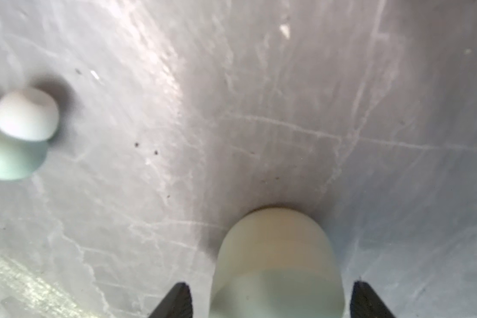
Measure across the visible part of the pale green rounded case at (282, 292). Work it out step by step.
Physical span ≈ 3.7 cm
Edges: (211, 286), (344, 298)
Span in the image = sqrt((344 - 211)^2 + (298 - 286)^2) = 134 px
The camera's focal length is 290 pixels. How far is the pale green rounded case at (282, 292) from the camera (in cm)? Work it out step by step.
Distance = focal length * physical span / span in the image = 290 * 3.7 / 134 = 8.0 cm
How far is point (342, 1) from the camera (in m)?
0.067
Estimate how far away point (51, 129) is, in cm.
7.4
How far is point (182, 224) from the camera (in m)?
0.100
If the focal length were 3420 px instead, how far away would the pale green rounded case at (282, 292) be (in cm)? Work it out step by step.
Distance = focal length * physical span / span in the image = 3420 * 3.7 / 134 = 94.4 cm
